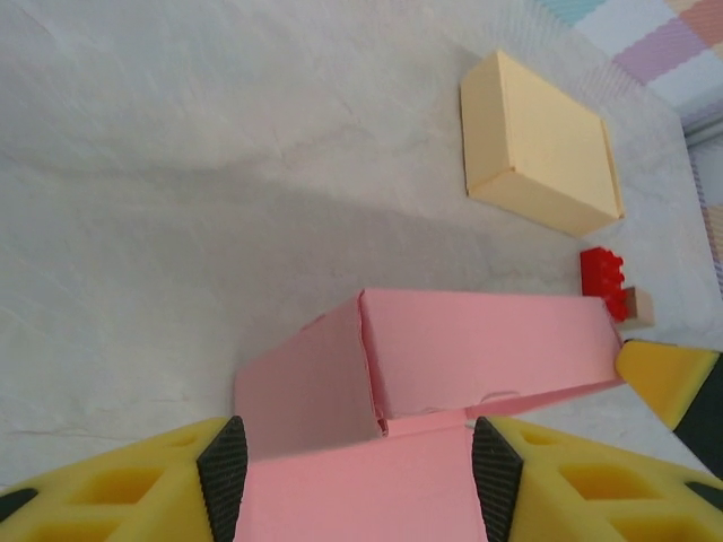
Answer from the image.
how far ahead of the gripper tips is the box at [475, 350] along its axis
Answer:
About 5.4 centimeters.
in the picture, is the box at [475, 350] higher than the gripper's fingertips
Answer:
Yes.
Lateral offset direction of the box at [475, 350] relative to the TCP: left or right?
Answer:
My answer: right.
